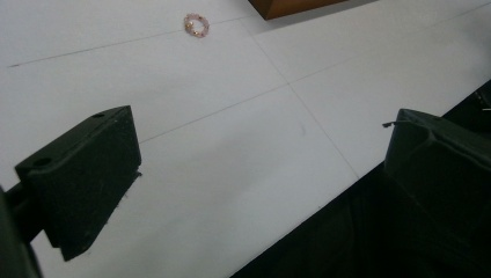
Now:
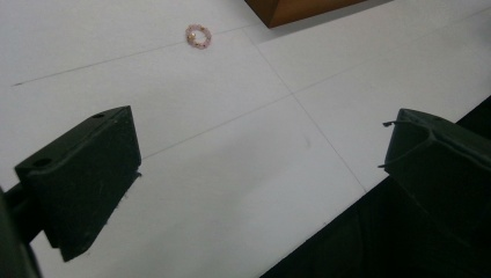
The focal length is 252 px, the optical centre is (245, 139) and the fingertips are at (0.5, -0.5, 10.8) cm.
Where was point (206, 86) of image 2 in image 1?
[204, 74]
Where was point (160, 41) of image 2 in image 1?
[158, 28]
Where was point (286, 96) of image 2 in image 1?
[283, 85]
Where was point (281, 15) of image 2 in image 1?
[278, 7]
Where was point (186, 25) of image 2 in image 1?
[184, 14]
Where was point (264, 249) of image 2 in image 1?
[256, 240]
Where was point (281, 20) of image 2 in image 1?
[278, 12]
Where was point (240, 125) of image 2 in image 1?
[237, 112]
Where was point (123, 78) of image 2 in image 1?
[122, 63]
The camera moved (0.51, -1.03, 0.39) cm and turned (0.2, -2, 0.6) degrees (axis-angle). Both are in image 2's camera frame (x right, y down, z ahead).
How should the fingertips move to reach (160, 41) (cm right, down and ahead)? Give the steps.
In image 1: (158, 28)
Lens distortion: small
Without the rotation = (158, 28) rotated by (-0.2, 2, -0.6) degrees = (167, 31)
Shift in y = 31 - 41 = -10 px
Pixels from centre = 31 - 139 = -108 px
Depth = (focal length × move down - pixels from centre × move ahead) / shift = (252 × (-1.03) - (-108) × 0.39) / (-10) = (-259.56 - (-42.12)) / (-10) = -217.44 / (-10) = 21.7 cm
Right of the camera = (x - centre x) × depth / focal length = (160 - 245) × 21.7 / 252 = -7.3 cm
Down from the camera = (y - centre y) × depth / focal length = (41 - 139) × 21.7 / 252 = -8.4 cm
Offset = (right, down, depth) - fingertips = (-7.3, -8.4, 21.7) - (0.5, -0.5, 10.8) = (-7.8, -7.9, 10.9) cm
Between the fingers? no
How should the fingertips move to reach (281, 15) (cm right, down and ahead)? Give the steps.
In image 1: (278, 7)
Lens distortion: small
Without the rotation = (278, 7) rotated by (-0.2, 2, -0.6) degrees = (286, 7)
Shift in y = 7 - 15 = -8 px, too small to triangulate
Depth by eye ≈ 26.5 cm
Right of the camera = (x - centre x) × depth / focal length = (281 - 245) × 26.5 / 252 = 3.8 cm
Down from the camera = (y - centre y) × depth / focal length = (15 - 139) × 26.5 / 252 = -13.0 cm
Offset = (right, down, depth) - fingertips = (3.8, -13.0, 26.5) - (0.5, -0.5, 10.8) = (3.3, -12.5, 15.7) cm
Between the fingers? no
